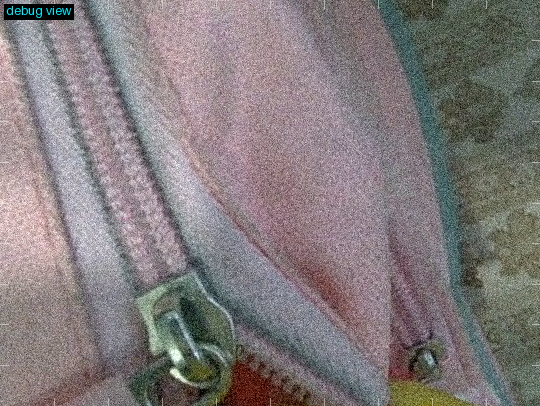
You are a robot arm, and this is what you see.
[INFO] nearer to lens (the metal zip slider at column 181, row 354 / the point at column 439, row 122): the metal zip slider at column 181, row 354
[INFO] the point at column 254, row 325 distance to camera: 7.6 centimetres
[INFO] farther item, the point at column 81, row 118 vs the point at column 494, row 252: the point at column 494, row 252
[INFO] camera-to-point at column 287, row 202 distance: 8.3 centimetres
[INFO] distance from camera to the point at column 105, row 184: 8.1 centimetres
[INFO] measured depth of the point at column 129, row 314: 8.0 centimetres
